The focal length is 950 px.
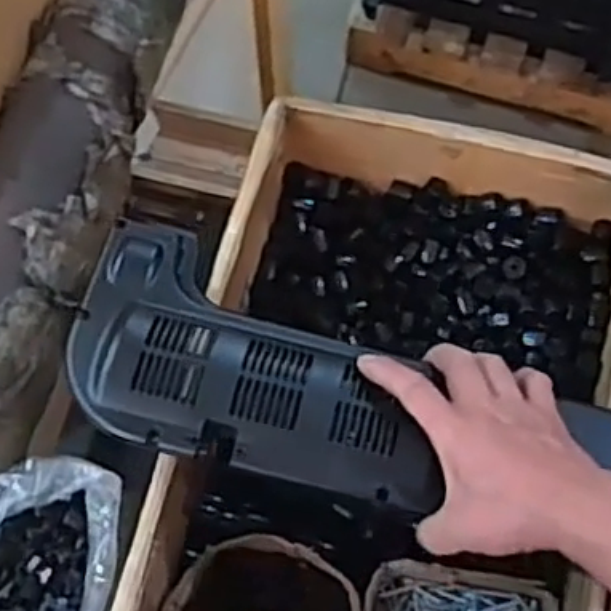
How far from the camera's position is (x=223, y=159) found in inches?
44.80

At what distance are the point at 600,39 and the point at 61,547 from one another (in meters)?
1.429

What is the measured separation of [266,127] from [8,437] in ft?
1.129

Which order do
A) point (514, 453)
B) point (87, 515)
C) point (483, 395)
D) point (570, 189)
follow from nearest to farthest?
point (514, 453) → point (483, 395) → point (87, 515) → point (570, 189)

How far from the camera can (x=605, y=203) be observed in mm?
898

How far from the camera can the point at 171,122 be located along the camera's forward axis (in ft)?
3.714

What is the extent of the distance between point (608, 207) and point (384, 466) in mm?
396

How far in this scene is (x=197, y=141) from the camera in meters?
1.138

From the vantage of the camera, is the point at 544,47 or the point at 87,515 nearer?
the point at 87,515

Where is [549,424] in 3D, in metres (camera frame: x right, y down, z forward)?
(0.162, 0.080, 0.629)

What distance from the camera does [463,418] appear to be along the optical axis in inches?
24.14

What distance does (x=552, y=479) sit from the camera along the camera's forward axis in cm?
56.2

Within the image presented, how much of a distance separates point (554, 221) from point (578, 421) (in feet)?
0.773

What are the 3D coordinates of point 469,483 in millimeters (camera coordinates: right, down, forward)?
(104, 114, 601)

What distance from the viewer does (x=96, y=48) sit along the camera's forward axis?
892 millimetres

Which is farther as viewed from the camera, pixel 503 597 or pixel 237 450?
pixel 503 597

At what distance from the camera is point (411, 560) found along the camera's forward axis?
79.8 centimetres

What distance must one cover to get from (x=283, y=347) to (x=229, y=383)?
4.8 cm

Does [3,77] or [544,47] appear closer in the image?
[3,77]

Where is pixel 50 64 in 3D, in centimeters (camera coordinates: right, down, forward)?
(-23.3, -21.9, 88.3)

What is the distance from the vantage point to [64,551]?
73.5cm

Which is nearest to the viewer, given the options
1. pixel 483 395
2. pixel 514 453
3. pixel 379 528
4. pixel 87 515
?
pixel 514 453

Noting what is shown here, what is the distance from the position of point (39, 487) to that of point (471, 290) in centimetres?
42.4
